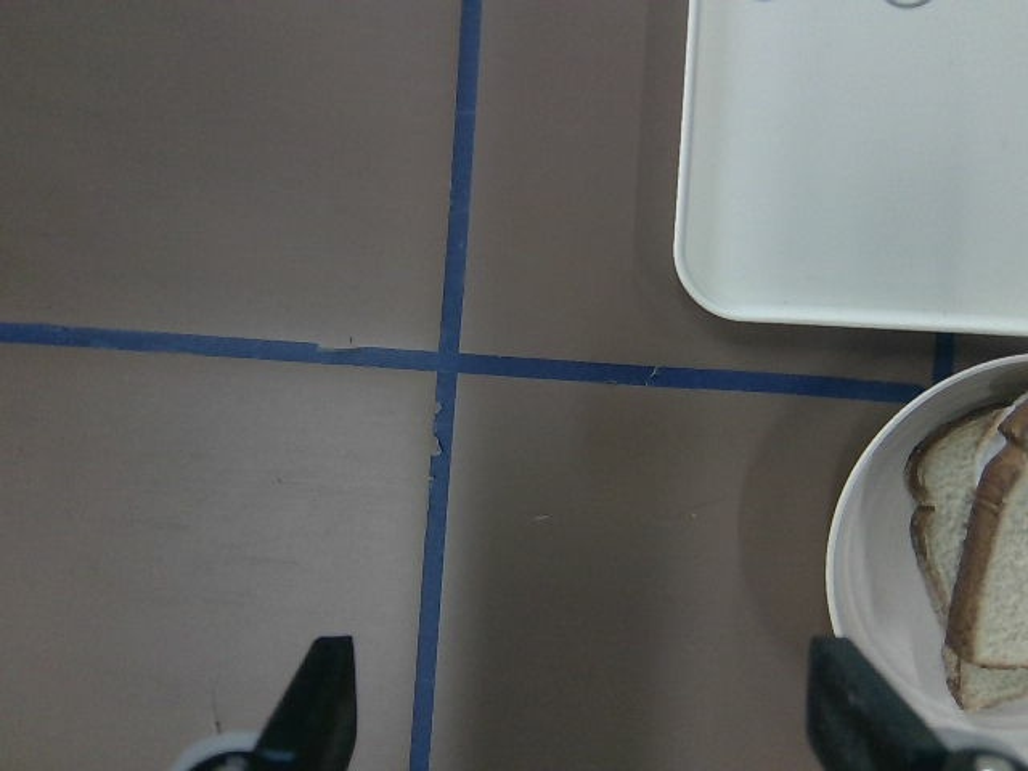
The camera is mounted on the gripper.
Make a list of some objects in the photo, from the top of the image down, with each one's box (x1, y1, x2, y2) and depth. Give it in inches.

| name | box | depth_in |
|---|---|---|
| white plastic tray | [675, 0, 1028, 334] | 13.9 |
| white bowl | [826, 355, 1028, 760] | 14.3 |
| bread slice | [946, 405, 1028, 668] | 13.1 |
| bread slice | [906, 406, 1028, 712] | 13.6 |

